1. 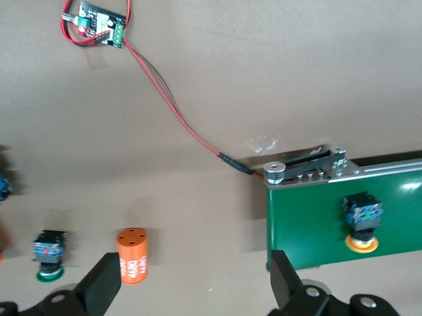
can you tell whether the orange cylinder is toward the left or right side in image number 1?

left

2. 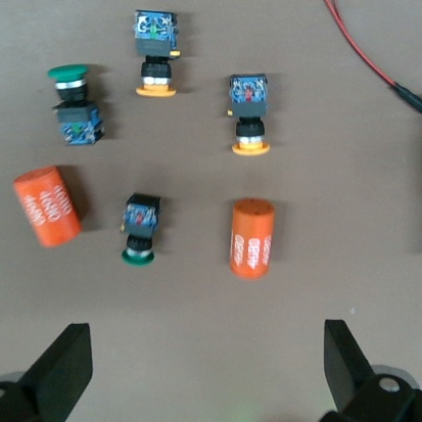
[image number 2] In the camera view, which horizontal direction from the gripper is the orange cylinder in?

left

